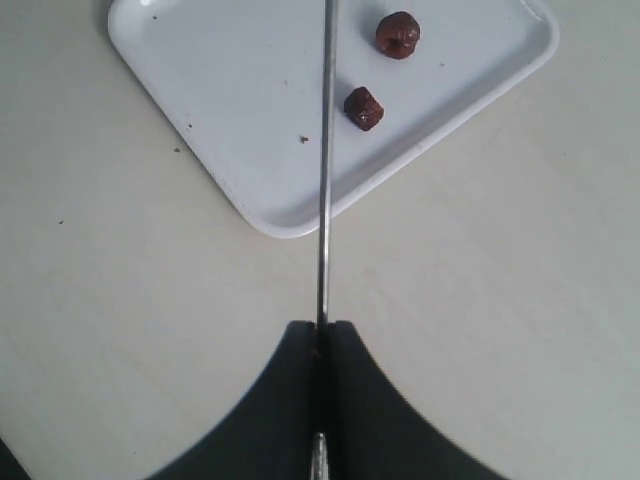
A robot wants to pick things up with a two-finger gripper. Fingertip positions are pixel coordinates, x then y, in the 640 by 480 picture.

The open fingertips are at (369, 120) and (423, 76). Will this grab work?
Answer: No

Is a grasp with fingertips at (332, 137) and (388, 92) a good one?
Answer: Yes

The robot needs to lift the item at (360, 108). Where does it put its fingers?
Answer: [[339, 132], [381, 97]]

